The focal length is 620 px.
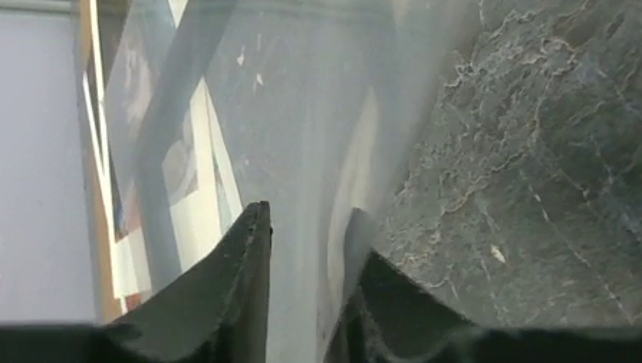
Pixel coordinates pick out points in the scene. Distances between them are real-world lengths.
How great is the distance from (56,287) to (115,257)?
23.3 centimetres

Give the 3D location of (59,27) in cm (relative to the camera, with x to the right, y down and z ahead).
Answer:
(-36.9, -21.7, 85.2)

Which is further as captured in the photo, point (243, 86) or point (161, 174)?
point (161, 174)

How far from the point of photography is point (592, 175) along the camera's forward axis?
13.9 centimetres

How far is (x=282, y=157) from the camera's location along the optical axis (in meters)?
0.271

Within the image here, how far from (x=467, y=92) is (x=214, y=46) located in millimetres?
200

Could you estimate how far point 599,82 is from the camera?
0.135 metres

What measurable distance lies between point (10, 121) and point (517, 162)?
782 mm

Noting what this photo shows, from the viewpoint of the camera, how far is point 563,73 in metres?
0.143

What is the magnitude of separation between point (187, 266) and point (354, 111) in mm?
209

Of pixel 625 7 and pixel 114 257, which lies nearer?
pixel 625 7

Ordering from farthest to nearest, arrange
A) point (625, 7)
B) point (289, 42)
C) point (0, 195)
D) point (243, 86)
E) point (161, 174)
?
point (0, 195), point (161, 174), point (243, 86), point (289, 42), point (625, 7)

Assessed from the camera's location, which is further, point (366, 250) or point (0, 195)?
point (0, 195)

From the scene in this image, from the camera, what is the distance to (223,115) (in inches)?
13.00

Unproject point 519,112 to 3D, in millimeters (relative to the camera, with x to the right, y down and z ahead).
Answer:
(49, -17, 155)

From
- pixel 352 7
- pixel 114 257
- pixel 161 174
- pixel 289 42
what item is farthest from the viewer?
pixel 114 257

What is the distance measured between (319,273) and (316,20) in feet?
0.325

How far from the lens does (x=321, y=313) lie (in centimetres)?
24.8

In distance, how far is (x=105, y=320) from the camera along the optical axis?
644 mm

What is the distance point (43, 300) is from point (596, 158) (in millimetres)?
745

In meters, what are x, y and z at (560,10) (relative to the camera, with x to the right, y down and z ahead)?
(0.055, -0.040, 0.143)

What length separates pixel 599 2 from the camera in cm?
13.4

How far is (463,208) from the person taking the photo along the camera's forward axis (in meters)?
0.175
